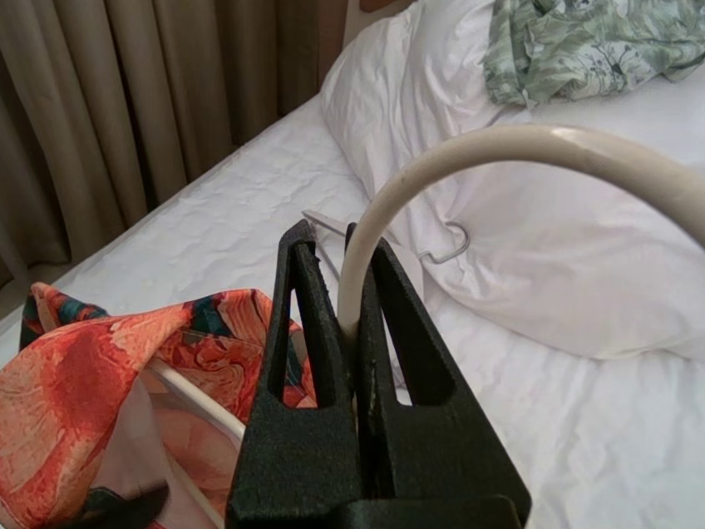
How far apart are the white duvet at (509, 234) and pixel (675, 79) in real space, point to point, in feet? Roughly 1.0ft
Guess how far pixel (675, 79) is from the lens. (Unit: feet) Roughly 2.7ft
what is distance of the white duvet at (509, 234) to the camera
(Unit: feet) Roughly 2.9ft
So is pixel (200, 46) further from the camera than 7ft, would you say? Answer yes or no. No
What's the straight distance from pixel (620, 478) over to pixel (271, 109), in feet? Roughly 5.5ft
